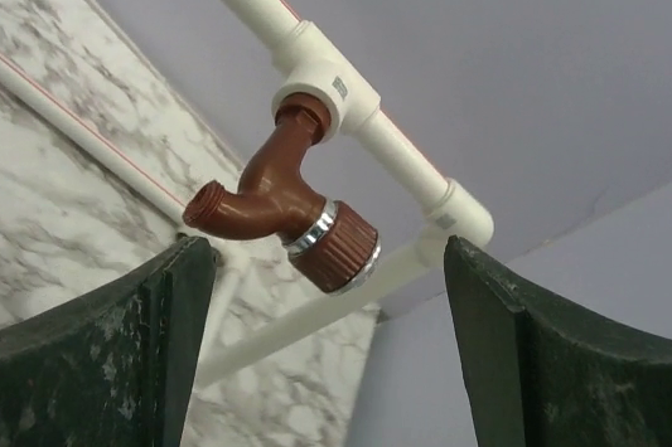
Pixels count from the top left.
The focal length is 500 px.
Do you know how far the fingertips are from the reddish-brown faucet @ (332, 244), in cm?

6.0

